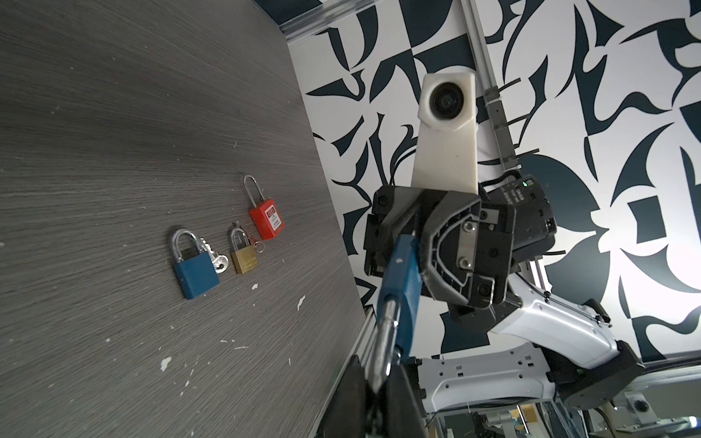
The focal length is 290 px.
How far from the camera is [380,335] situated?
0.312 feet

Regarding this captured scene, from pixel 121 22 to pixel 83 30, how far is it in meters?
0.049

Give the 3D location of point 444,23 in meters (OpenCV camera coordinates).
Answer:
(0.233, -0.450, 0.691)

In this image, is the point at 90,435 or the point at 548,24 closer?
the point at 90,435

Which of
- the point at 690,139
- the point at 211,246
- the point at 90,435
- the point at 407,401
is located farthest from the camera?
the point at 690,139

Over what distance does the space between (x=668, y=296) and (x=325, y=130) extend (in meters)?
0.924

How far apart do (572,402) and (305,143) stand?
0.644 metres

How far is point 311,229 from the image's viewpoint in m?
0.591

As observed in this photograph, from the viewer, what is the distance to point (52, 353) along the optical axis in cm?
19.4

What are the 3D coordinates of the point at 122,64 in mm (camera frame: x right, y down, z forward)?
(-218, -139, 293)

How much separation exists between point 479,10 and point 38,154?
0.811 meters

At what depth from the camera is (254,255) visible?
387 millimetres

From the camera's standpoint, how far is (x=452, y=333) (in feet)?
2.515

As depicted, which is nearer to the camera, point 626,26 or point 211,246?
point 211,246

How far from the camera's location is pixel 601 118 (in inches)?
24.30

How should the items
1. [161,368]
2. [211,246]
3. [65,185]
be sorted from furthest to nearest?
1. [211,246]
2. [161,368]
3. [65,185]

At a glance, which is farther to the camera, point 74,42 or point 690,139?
point 690,139

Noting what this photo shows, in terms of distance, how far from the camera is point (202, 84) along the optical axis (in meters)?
0.395

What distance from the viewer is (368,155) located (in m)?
0.774

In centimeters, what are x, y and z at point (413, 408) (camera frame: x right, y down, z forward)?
(1.6, 4.5, 7.2)

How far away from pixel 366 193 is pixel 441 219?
637 mm

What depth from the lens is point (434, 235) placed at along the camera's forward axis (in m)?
0.149

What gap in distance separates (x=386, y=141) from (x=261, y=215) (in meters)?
0.452
